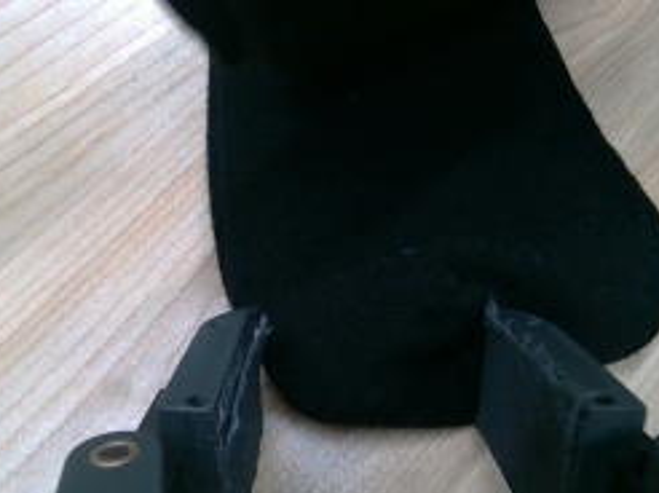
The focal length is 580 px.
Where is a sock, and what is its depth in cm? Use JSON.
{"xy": [427, 191], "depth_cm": 11.5}
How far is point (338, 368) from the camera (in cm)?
9.5
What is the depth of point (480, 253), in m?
0.10
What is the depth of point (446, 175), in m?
0.12
